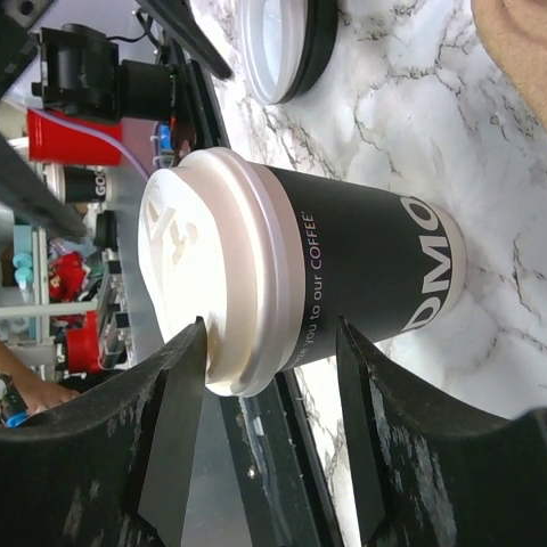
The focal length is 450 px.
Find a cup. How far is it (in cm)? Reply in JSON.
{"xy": [266, 251], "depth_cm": 13.1}
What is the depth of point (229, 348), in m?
0.134
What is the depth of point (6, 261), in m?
2.190
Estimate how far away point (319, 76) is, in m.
0.287
